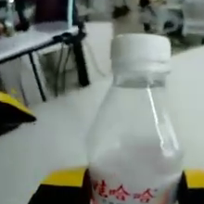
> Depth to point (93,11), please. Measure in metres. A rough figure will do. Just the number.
5.20
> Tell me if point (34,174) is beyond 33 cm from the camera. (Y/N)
N.
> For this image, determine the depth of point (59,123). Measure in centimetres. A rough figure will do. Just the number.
37
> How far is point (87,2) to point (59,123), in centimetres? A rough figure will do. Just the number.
557
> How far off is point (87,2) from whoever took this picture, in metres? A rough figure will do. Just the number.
5.13
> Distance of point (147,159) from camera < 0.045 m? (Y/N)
N.
